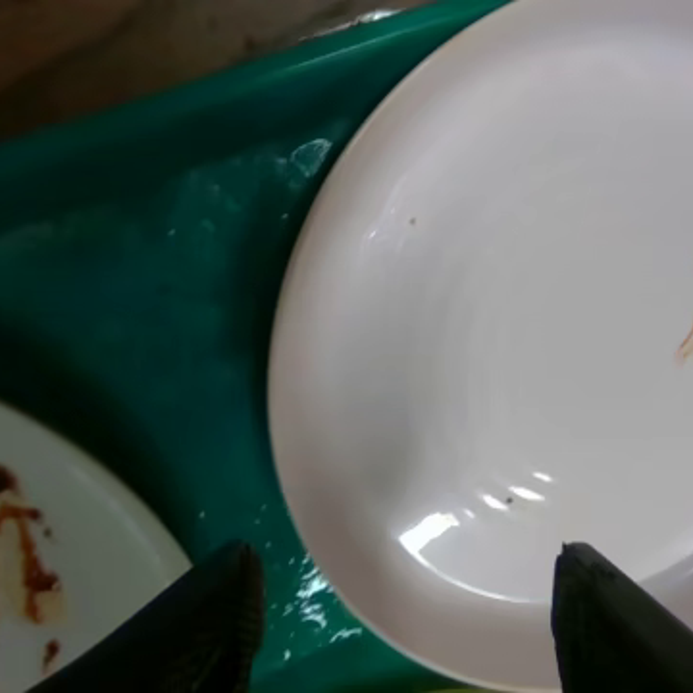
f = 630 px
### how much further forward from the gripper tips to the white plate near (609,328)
8.6 cm.

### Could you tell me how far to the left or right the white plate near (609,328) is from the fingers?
About 5.6 cm right, I think.

